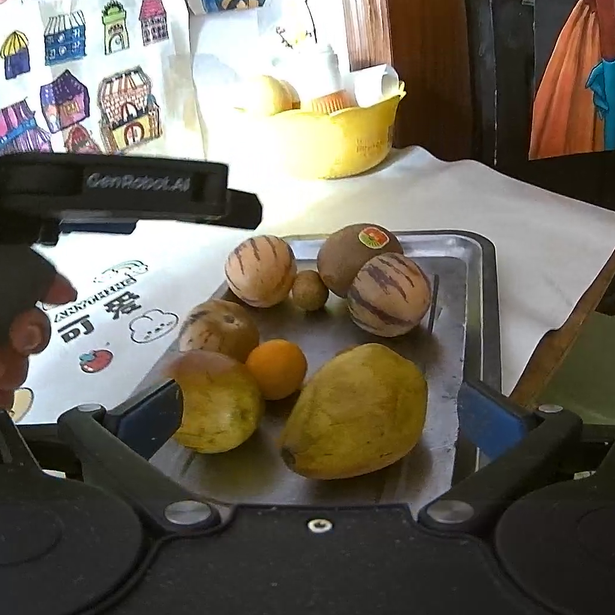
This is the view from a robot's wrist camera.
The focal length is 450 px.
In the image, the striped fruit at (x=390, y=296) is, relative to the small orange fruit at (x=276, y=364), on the right.
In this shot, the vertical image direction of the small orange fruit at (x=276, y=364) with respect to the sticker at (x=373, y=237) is down.
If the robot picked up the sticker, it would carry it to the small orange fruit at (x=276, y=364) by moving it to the left in the frame.
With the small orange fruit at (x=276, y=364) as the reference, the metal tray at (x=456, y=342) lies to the right in the picture.
